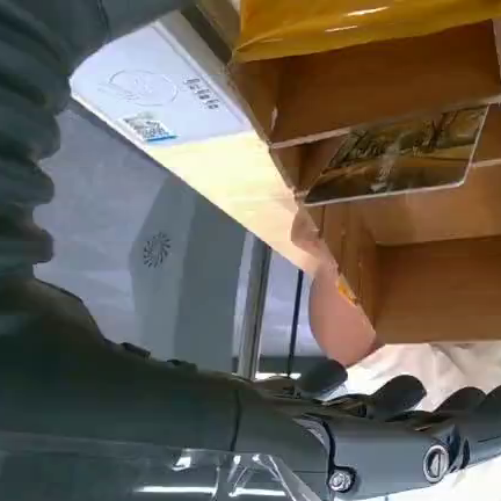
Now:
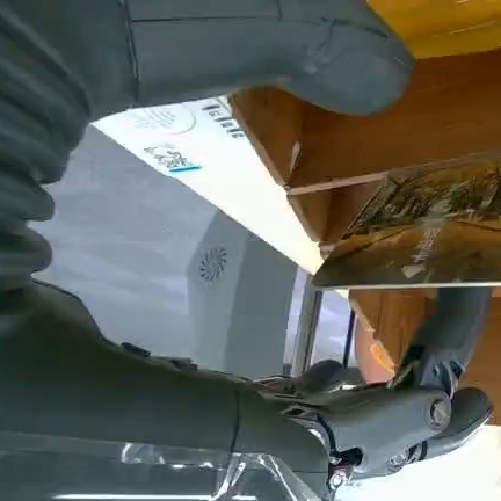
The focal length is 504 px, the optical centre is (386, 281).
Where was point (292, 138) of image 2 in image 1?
[272, 104]
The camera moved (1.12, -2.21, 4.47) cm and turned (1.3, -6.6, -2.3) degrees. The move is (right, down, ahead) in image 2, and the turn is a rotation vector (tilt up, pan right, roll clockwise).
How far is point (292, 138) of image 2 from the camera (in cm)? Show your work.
In image 1: (272, 104)
Lens distortion: small
Corrected for the turn = (272, 104) rotated by (-1.3, 6.6, 2.3) degrees = (339, 117)
Shift in x = 339 - 292 = 47 px
Pixels from centre = 339 - 386 = -47 px
Depth = (focal length * move right - pixels from centre * move ahead) / shift = (504 * 1.12 - (-47) * 4.47) / 47 = (564.48 - (-210.09)) / 47 = 774.57 / 47 = 16.5 cm
